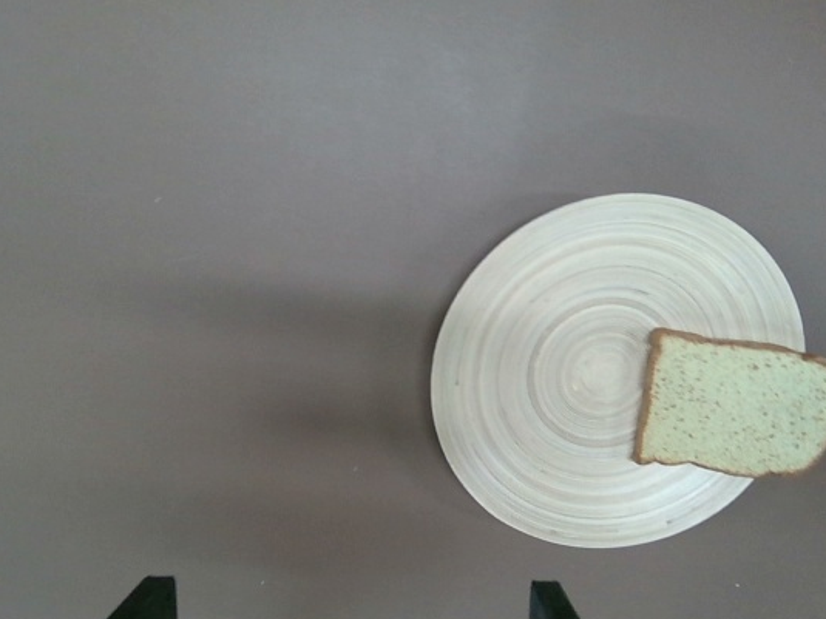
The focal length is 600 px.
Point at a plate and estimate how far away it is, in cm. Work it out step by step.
Pixel: (541, 349)
Edge pixels: (543, 538), (677, 199)
Span in the image = √((677 - 543)² + (538 - 199)²) = 365 px
True span ≈ 29.4 cm
Depth = focal length × true span / span in the image = 600 × 29.4 / 365 = 48.3 cm
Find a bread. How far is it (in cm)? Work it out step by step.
Pixel: (740, 408)
Edge pixels: (731, 472), (749, 344)
Span in the image = √((749 - 731)² + (472 - 344)²) = 129 px
True span ≈ 10.6 cm
Depth = focal length × true span / span in the image = 600 × 10.6 / 129 = 49.3 cm
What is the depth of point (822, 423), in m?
0.46
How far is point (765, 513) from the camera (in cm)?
55.1
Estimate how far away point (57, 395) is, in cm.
51.1
